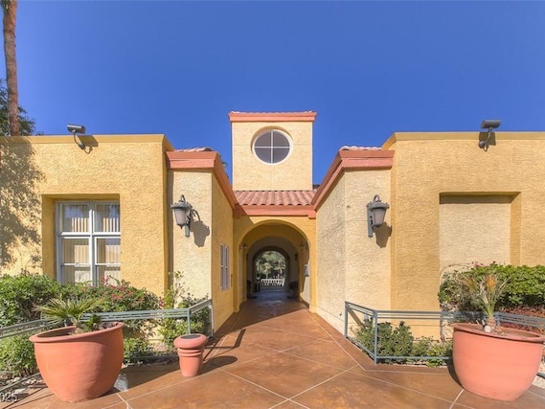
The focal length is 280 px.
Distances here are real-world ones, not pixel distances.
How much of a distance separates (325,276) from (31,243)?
7.32 meters

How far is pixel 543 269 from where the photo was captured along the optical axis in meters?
5.13

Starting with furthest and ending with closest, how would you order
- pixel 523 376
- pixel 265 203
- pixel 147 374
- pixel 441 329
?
pixel 265 203 > pixel 441 329 > pixel 147 374 > pixel 523 376

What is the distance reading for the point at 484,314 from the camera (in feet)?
16.1

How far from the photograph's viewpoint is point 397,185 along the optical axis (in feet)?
19.9

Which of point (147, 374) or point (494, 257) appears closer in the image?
point (147, 374)

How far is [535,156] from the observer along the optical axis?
237 inches

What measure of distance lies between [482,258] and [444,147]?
257 centimetres

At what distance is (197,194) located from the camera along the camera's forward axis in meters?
6.46

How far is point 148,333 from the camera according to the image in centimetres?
587

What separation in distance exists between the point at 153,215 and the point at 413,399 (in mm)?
5563

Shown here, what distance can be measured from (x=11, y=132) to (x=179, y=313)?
23.5 feet

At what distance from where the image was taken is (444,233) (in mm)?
6226

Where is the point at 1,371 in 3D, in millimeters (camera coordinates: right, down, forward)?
(-4247, 2610, 4356)

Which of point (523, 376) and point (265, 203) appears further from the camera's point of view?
point (265, 203)

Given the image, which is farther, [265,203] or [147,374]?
[265,203]

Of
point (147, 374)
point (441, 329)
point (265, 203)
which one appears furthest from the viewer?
point (265, 203)

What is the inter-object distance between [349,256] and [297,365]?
2.53 m

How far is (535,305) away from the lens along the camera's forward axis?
530cm

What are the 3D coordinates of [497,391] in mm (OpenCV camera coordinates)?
(2914, 2420, 3663)

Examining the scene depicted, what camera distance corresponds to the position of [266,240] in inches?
673

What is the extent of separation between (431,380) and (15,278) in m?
7.35

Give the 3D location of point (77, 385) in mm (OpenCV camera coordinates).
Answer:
(-2478, 2294, 3534)
